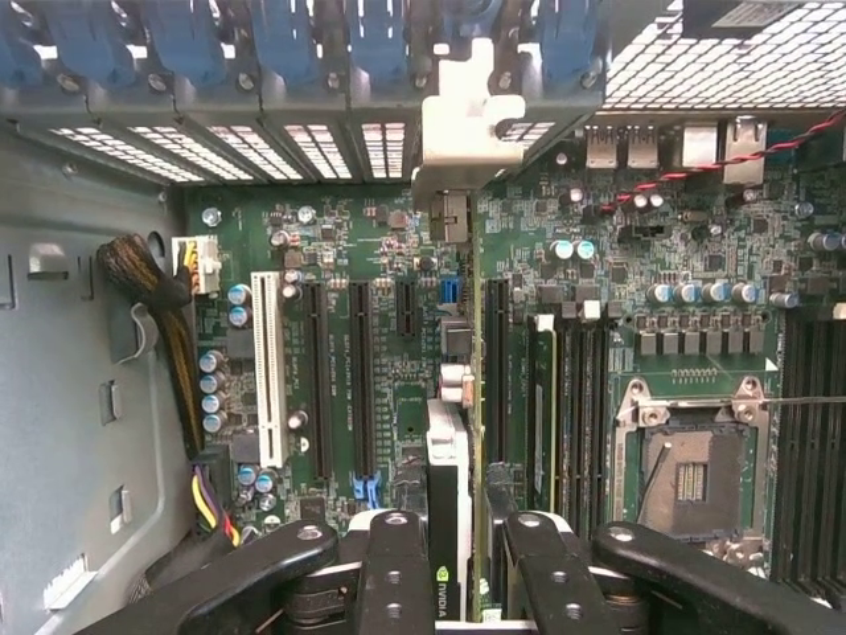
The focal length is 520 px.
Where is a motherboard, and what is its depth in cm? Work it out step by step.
Pixel: (629, 318)
Endpoints: (195, 321), (784, 362)
Apparent size = √((784 − 195)² + (362 − 321)²) = 590 px
Real size ≈ 27.7 cm
Depth = focal length × real size / apparent size = 520 × 27.7 / 590 = 24.4 cm
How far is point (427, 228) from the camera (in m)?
0.235
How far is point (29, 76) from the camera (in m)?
0.115
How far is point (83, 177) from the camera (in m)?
0.164
